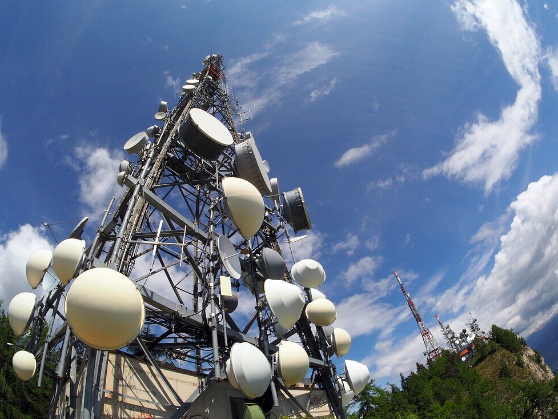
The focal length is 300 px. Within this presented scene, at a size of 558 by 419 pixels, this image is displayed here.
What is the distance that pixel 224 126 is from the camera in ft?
45.2

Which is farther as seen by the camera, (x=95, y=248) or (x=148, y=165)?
(x=148, y=165)

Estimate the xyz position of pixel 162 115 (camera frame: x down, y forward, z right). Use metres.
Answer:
(-5.05, 15.97, -6.25)

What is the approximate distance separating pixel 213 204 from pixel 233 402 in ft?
24.1

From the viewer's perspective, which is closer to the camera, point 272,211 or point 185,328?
point 185,328

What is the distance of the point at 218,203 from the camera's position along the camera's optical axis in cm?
1332

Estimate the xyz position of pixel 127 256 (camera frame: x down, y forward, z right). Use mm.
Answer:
(1548, 9926, -5054)

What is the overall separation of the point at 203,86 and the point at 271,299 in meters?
14.9

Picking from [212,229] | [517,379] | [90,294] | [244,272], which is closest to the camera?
[90,294]

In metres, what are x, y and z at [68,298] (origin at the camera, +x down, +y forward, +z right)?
(1.49, 5.03, -3.54)

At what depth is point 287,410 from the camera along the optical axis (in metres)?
12.2

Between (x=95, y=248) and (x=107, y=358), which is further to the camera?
(x=95, y=248)

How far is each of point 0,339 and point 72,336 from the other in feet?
69.6

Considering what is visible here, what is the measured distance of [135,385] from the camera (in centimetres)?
831

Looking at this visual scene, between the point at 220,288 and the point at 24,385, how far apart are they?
2242cm

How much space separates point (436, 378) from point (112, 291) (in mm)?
67654

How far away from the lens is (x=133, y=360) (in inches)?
342

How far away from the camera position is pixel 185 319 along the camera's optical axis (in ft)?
31.8

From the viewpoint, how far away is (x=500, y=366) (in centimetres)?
5901

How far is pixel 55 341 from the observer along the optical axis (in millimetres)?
9976

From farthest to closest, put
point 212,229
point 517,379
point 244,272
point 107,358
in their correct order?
point 517,379, point 244,272, point 212,229, point 107,358

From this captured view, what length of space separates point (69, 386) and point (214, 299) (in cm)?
426

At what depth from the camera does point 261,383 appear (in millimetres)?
8536
